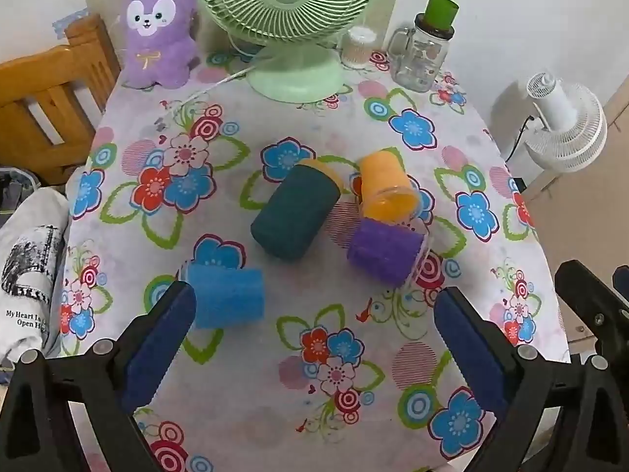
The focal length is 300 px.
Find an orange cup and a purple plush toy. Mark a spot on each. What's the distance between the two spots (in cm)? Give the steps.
Orange cup: at (389, 199), depth ~ 34.5 cm
Purple plush toy: at (159, 11), depth ~ 36.2 cm
Difference in the image plane ~ 44.7 cm
Depth difference = 36.2 - 34.5 = 1.7 cm
Straight-line distance = sqrt(difference in the image plane**2 + depth difference**2) = sqrt(44.7**2 + 1.7**2) = 44.7 cm
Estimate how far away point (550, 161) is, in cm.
62.4
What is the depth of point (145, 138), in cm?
40.9
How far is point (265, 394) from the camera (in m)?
0.267
